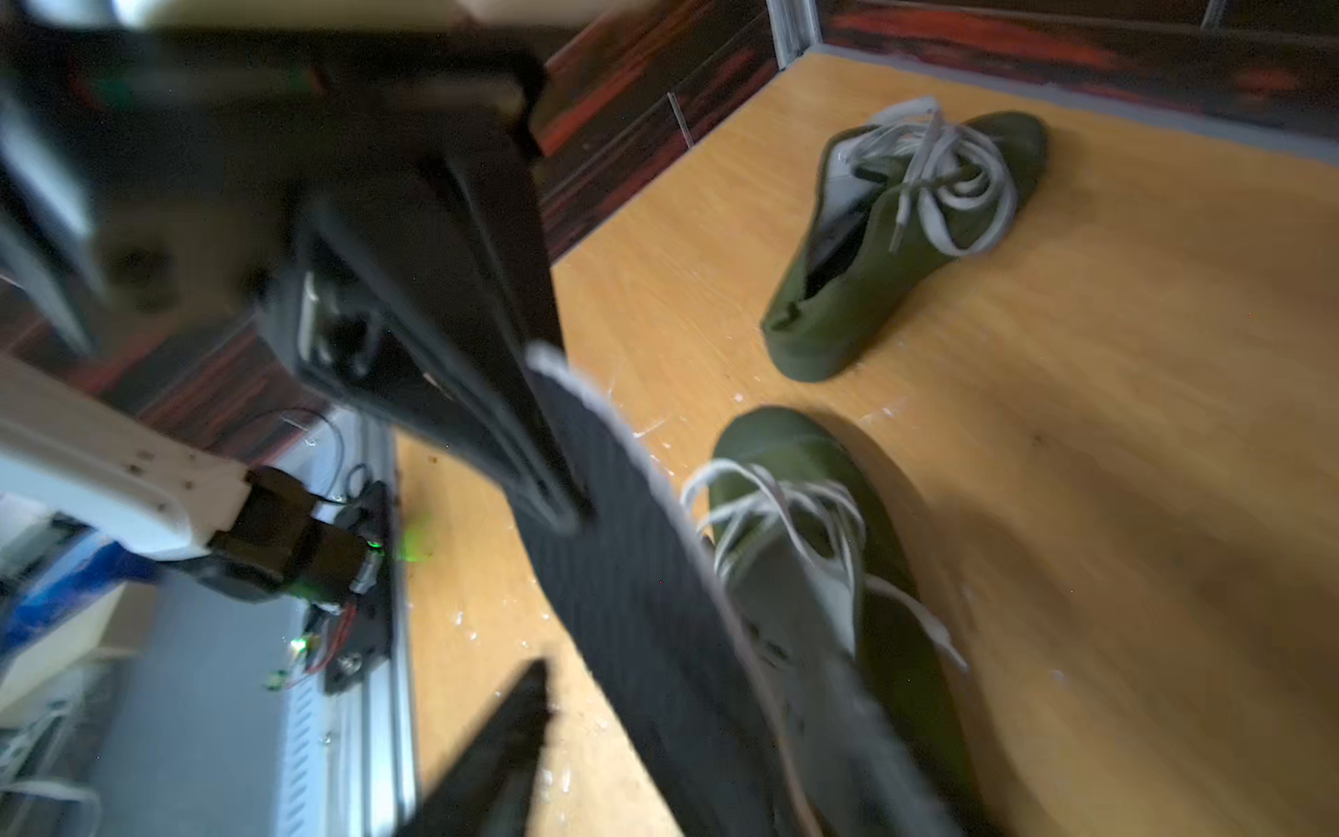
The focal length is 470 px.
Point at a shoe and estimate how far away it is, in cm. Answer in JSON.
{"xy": [959, 172], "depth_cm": 29.4}
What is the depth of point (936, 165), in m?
0.30
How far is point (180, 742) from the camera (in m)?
0.46
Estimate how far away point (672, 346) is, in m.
0.45
